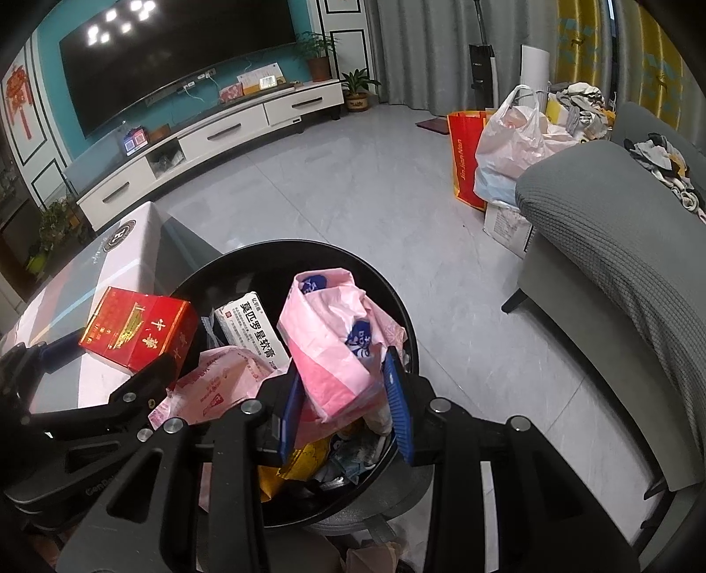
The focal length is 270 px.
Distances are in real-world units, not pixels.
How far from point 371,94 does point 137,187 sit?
2022mm

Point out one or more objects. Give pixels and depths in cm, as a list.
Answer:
- pink bag (331, 348): 9.8 cm
- black bin (397, 304): 17.7 cm

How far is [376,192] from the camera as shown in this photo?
105.4cm

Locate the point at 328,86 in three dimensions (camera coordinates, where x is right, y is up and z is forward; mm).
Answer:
(-152, 1441, 1566)

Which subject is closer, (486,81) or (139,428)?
(139,428)

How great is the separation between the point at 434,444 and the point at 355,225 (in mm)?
900

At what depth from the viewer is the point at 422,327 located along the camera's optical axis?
64.4cm

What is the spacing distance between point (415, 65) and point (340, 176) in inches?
55.63

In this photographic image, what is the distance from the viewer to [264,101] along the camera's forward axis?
141.7cm

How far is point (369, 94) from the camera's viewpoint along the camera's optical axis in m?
1.95

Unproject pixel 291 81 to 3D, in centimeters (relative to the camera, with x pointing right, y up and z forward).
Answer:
(-44.4, 156.7, 160.3)

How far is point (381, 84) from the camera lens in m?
1.86

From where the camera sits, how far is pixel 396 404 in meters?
0.08

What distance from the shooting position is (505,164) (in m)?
0.58

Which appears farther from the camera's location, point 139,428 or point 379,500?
point 379,500

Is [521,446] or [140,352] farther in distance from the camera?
[140,352]

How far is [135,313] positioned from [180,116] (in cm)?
198.1

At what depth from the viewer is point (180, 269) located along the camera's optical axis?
42.6 centimetres
